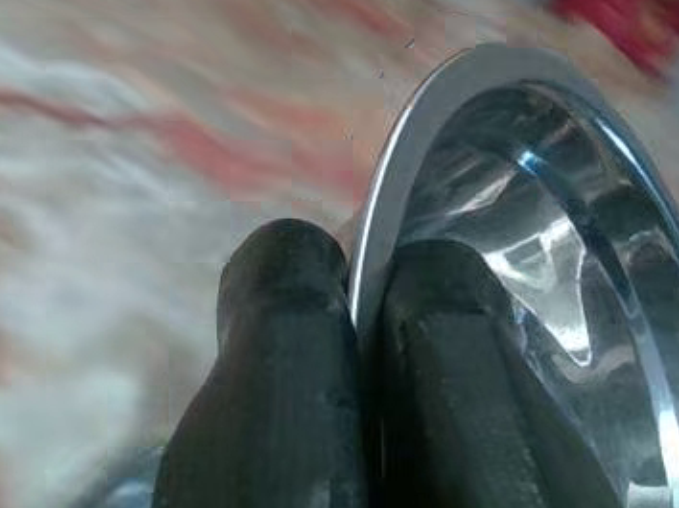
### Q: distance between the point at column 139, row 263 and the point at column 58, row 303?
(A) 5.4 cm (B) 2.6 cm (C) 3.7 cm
(C) 3.7 cm

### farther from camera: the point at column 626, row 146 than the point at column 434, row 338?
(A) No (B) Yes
(B) Yes

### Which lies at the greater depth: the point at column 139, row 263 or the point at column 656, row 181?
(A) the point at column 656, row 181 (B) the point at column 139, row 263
(B) the point at column 139, row 263

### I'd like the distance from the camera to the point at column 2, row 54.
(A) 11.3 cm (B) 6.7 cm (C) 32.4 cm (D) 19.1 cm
(C) 32.4 cm

